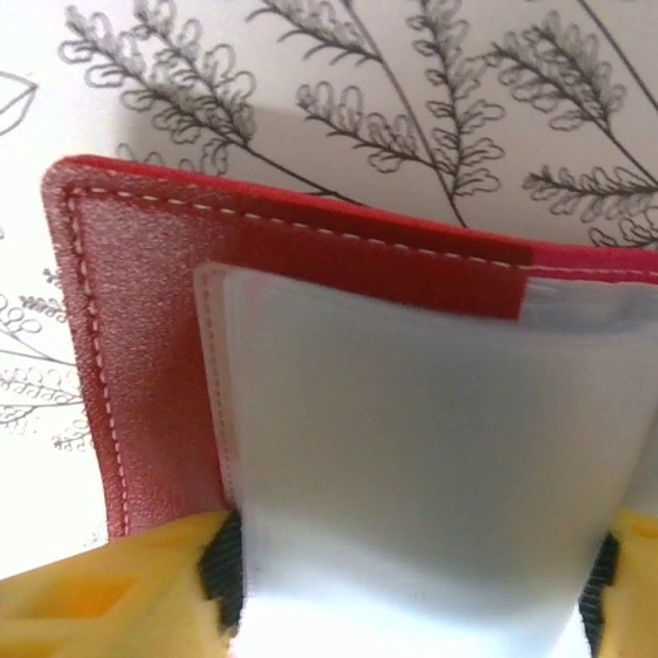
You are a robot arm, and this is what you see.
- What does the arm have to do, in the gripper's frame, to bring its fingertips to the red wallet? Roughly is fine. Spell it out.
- left: four centimetres / up: five centimetres / forward: zero centimetres
